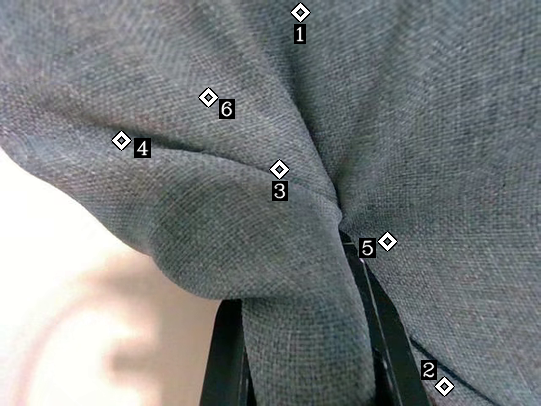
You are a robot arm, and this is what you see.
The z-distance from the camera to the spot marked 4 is 2.5 inches.
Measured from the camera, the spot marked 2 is 3.2 inches away.
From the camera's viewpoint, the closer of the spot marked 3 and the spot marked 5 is the spot marked 3.
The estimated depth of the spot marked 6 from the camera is 2.5 inches.
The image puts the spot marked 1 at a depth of 2.5 inches.
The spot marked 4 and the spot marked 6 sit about 0.7 inches from each other.
